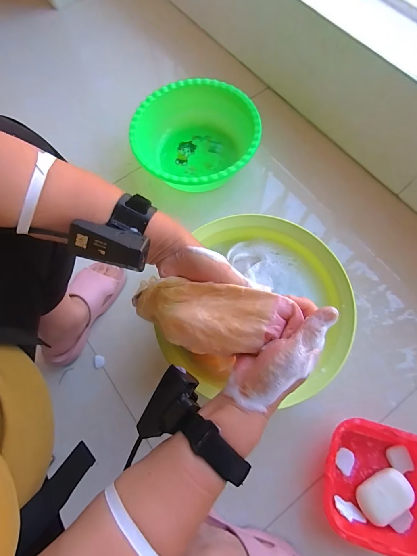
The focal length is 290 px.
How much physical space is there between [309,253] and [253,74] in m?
0.647

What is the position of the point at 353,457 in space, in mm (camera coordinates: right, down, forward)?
(271, 336, 545)

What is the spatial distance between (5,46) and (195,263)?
4.859 ft

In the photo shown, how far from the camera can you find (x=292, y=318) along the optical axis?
292mm

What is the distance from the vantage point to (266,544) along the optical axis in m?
0.492

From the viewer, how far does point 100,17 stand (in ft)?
3.443

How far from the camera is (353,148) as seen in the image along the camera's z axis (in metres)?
0.779

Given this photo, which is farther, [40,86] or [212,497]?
[40,86]

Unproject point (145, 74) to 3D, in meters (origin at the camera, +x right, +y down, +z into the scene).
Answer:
(-0.253, -0.819, 1.173)

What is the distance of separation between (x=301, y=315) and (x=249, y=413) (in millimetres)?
104

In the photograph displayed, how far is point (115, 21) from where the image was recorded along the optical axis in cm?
105.9

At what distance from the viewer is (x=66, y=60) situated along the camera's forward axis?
1191 millimetres

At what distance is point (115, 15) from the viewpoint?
1044mm

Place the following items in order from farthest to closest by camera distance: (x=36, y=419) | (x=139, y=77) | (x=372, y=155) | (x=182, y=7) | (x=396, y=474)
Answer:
(x=139, y=77), (x=182, y=7), (x=372, y=155), (x=396, y=474), (x=36, y=419)

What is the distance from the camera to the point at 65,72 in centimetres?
122.7

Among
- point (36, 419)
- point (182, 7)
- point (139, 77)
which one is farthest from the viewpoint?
point (139, 77)

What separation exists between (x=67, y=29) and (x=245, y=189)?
903mm

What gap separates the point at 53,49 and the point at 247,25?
0.842 m

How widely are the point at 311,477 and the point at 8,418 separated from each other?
524 mm

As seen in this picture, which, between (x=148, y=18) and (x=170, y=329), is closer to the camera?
(x=170, y=329)

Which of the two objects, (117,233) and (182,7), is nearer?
(117,233)

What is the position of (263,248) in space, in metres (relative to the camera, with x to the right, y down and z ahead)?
(0.111, -0.060, 0.589)

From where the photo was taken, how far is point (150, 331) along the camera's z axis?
668 millimetres
